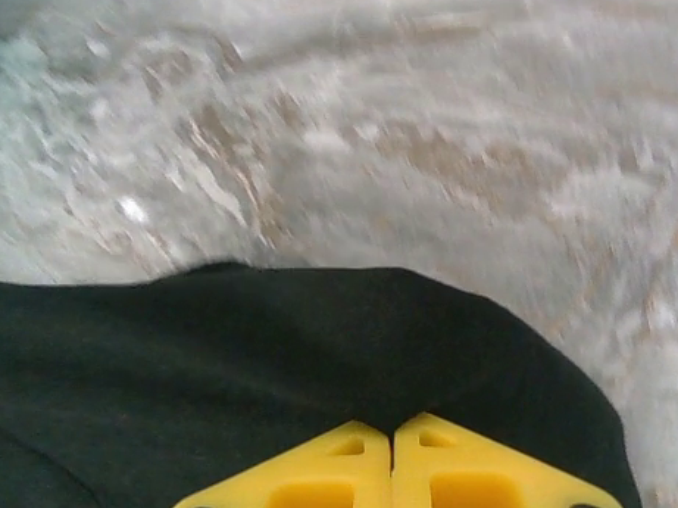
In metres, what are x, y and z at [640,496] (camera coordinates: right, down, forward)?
(0.136, 0.109, 0.252)

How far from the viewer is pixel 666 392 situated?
0.26m

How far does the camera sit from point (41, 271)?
451 mm

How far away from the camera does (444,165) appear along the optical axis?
341mm

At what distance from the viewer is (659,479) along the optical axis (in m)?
0.25

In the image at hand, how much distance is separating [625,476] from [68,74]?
20.48 inches

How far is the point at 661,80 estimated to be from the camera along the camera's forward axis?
0.992ft

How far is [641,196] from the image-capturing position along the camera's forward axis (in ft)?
0.95

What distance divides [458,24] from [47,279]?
0.35 meters

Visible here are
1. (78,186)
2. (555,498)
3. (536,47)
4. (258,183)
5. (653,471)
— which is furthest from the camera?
(78,186)

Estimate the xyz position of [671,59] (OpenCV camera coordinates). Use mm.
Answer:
(187, -109, 303)

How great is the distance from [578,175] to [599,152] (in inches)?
0.70

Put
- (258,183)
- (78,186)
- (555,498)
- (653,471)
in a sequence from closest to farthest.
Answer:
(555,498), (653,471), (258,183), (78,186)

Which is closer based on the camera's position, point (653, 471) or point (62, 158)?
point (653, 471)

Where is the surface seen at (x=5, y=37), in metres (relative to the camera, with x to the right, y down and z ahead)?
(-0.326, -0.212, 0.574)

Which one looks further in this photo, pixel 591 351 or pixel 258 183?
pixel 258 183

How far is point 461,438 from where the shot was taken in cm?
8.1

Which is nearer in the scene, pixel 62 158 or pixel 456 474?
pixel 456 474

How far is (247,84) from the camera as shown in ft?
1.40

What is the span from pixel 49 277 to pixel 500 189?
13.27 inches

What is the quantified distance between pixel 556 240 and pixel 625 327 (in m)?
0.06

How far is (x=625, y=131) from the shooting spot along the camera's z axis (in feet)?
0.99
